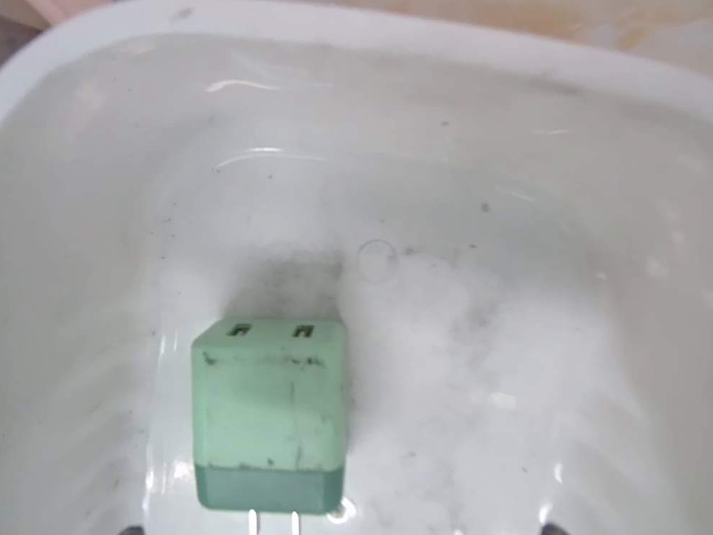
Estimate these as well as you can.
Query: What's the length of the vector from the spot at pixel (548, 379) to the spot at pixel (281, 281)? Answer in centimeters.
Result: Best guess: 8.7 centimeters.
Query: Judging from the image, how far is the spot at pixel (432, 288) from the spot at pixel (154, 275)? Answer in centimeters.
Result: Somewhere around 8.5 centimeters.
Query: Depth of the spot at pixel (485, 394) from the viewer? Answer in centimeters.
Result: Looks like 14.9 centimeters.
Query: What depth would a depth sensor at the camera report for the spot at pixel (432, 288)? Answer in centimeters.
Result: It's 14.5 centimeters away.
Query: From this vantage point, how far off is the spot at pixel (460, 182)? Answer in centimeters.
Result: Depth: 14.1 centimeters.
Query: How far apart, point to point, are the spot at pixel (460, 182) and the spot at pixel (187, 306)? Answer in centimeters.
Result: Best guess: 9.0 centimeters.
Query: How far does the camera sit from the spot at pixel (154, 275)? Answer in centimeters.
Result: 14.7 centimeters from the camera.
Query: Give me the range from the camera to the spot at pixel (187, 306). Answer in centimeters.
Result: I'd say 14.8 centimeters.
